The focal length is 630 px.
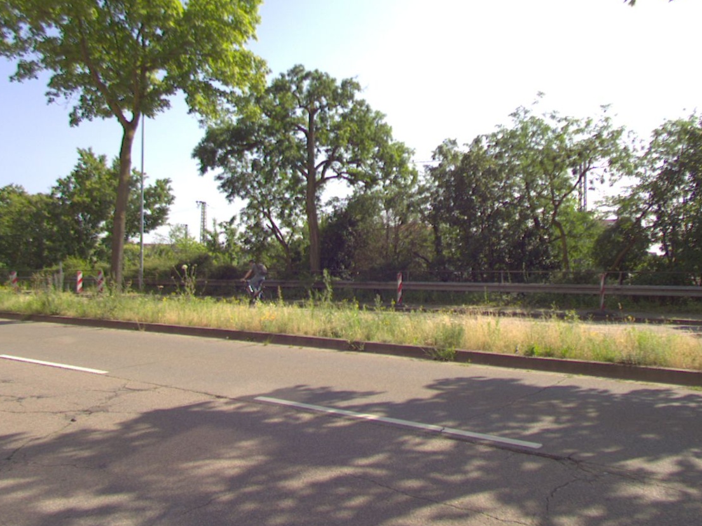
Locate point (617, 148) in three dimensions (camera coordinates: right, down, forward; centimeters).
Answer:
(987, -413, 2345)

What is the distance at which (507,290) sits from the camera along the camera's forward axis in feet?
75.2

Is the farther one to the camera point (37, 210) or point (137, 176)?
point (37, 210)

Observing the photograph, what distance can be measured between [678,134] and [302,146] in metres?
16.1

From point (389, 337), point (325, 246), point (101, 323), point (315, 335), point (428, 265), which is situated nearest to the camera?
point (389, 337)

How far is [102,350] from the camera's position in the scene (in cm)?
1024

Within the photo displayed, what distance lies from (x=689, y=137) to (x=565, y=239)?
739cm

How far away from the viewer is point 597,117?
2091cm

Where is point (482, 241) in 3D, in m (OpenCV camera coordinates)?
(5.15, -0.81, 24.77)

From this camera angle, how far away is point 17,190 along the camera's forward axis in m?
49.9

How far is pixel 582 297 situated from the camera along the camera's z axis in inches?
832

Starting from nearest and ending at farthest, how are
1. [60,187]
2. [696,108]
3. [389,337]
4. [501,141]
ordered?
[389,337]
[696,108]
[501,141]
[60,187]

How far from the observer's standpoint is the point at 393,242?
3260cm

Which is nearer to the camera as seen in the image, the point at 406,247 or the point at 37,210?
the point at 406,247

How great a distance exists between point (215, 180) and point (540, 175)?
15682mm

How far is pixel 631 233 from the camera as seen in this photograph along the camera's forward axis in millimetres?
23005

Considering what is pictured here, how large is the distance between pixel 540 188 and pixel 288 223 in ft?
39.1

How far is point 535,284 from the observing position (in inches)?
879

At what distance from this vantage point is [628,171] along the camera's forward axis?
23.7 meters

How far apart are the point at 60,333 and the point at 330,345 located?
630 cm

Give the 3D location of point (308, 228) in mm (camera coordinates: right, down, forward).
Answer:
(-2434, -1935, 36070)

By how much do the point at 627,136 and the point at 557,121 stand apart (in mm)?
2746

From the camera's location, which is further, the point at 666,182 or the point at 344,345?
the point at 666,182
